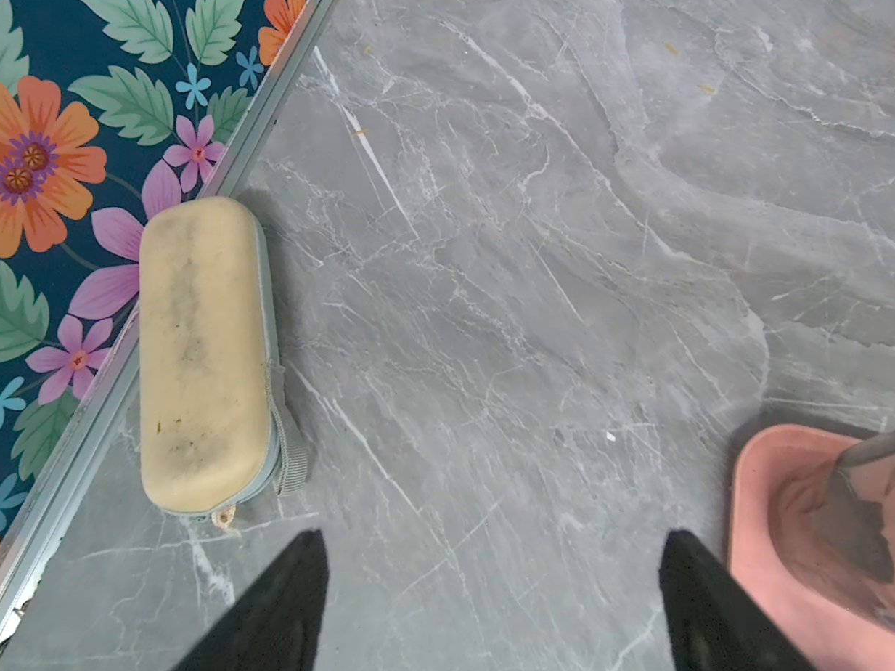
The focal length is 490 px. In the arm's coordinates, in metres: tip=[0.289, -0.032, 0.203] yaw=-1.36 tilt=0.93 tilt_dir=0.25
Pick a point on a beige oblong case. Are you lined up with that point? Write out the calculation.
Beige oblong case: pixel (218, 435)
Going straight down, the gripper lands at: (508, 549)
Offset right in the image ≈ -0.151 m
Offset up in the image ≈ 0.051 m
Image right, in the arm's axes = (cos(yaw), sin(yaw)) = (cos(-1.36), sin(-1.36)) = (0.209, -0.978)
Image up, in the arm's axes = (-sin(yaw), cos(yaw)) = (0.978, 0.209)
Move = offset right · image right + offset up · image up = -0.151 · (0.209, -0.978) + 0.051 · (0.978, 0.209) = (0.018, 0.158) m
New position = tip + move = (0.289, -0.032) + (0.018, 0.158) = (0.307, 0.126) m
Distance to move = √(0.018² + 0.158²) = 0.159 m
Lined up (within 0.02 m)? 0.159 ≥ 0.02, so no
